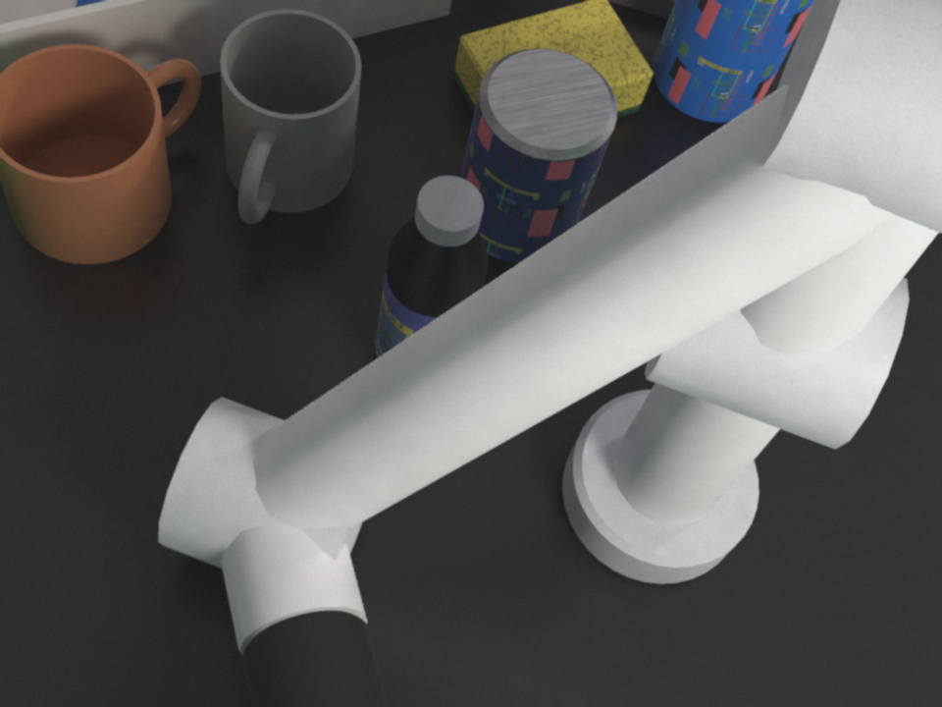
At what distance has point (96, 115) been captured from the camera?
73.7cm

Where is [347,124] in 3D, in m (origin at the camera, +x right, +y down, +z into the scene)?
(-0.068, -0.126, 0.707)

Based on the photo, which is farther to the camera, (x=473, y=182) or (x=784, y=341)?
(x=473, y=182)

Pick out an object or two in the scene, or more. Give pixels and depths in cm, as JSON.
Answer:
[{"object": "bottle", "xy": [432, 260], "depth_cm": 59.6}]

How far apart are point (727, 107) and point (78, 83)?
389 millimetres

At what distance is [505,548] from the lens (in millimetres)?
673

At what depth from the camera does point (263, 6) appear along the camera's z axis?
75.7 centimetres

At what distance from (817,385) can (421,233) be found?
7.59 inches

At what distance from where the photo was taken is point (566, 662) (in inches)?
25.57

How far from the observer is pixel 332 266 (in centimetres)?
73.8

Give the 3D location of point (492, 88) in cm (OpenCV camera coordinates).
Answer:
(1.1, -13.8, 67.2)

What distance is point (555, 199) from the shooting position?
69.5cm

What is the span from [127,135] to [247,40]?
98 mm

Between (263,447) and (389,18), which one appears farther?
(389,18)

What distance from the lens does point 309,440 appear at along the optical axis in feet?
1.827

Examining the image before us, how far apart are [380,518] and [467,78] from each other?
11.27 inches

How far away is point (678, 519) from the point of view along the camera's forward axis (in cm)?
64.7
